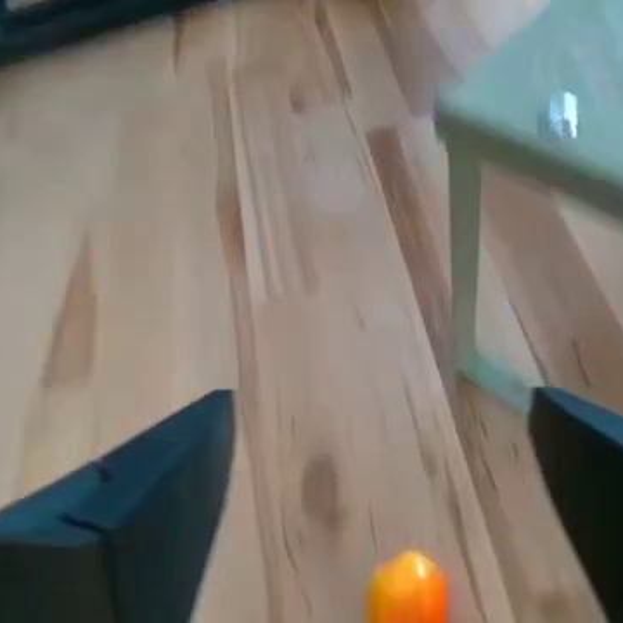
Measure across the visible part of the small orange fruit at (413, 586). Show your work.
Physical size ≈ 2.9 cm
Edge pixels: (367, 586), (447, 586)
Size in pixels = 447 - 367 = 80 px
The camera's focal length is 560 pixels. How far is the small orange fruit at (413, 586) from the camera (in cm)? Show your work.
Distance from the camera = focal length · physical size / size in pixels = 560 · 2.9 / 80 = 20.3 cm
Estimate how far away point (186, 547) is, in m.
0.07
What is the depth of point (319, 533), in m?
0.24
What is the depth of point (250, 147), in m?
0.38
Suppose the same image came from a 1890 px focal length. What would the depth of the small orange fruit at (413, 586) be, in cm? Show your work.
Distance from the camera = focal length · physical size / size in pixels = 1890 · 2.9 / 80 = 68.5 cm
